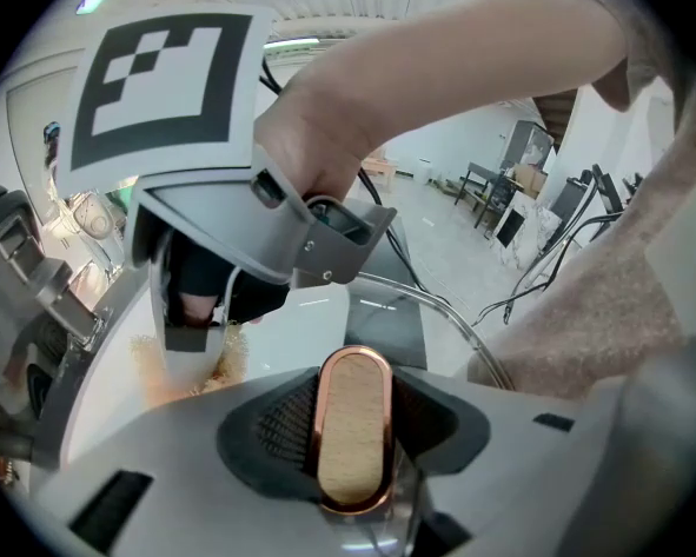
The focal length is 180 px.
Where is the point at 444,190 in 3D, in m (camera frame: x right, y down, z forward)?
(1.923, -1.786, 3.090)

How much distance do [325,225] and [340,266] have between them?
29mm

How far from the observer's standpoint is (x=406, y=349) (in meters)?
0.162

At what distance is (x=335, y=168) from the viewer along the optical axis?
10.0cm

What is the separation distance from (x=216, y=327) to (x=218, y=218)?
67 millimetres

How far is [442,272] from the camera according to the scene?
4.958 ft

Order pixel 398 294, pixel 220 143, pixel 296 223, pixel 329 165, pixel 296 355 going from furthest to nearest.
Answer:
pixel 398 294 → pixel 296 355 → pixel 329 165 → pixel 296 223 → pixel 220 143

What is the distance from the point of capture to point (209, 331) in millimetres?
84

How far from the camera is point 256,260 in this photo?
2.59 inches

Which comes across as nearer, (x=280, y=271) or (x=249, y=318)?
(x=280, y=271)

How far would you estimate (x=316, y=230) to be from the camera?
10.0cm

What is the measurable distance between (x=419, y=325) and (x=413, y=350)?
3.1 cm

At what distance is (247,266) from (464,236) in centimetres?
253.6

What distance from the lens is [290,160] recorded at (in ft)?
0.262

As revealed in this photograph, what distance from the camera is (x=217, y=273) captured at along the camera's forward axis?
79 mm

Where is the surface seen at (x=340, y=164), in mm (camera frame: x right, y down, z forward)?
(-5, -71, 99)

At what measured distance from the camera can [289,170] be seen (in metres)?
0.082

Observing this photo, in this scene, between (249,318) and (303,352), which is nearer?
(249,318)

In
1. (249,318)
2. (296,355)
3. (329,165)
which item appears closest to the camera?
(329,165)

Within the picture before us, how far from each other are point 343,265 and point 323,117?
8.8 centimetres

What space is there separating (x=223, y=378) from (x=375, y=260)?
0.220 meters

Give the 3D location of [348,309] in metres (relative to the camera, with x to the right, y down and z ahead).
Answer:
(0.000, 0.033, 0.192)

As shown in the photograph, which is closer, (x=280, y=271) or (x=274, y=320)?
(x=280, y=271)
